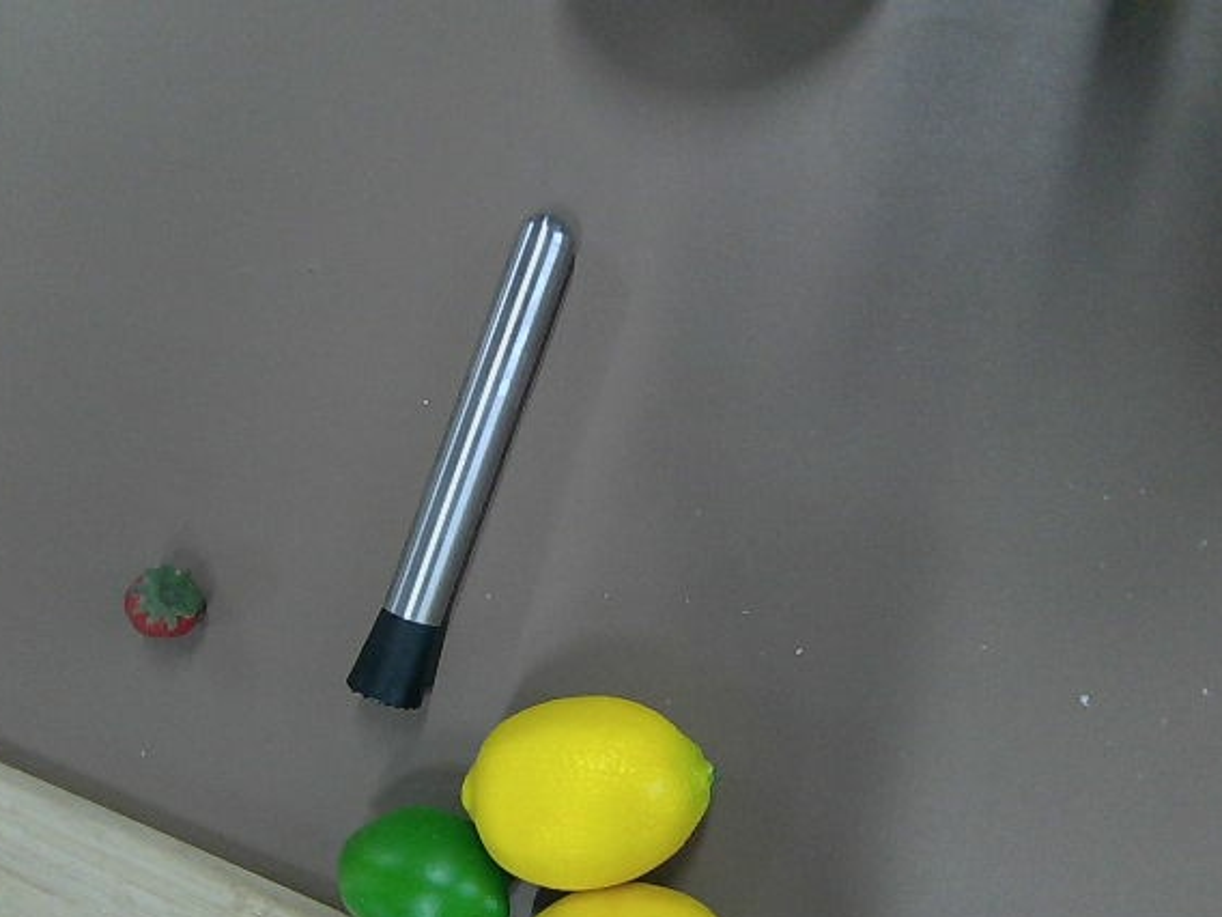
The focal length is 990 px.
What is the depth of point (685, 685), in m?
0.386
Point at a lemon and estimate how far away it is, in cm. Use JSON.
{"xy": [584, 791], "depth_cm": 33.8}
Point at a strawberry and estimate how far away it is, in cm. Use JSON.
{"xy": [162, 603], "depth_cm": 43.2}
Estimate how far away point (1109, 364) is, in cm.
34.9
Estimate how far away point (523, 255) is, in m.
0.398
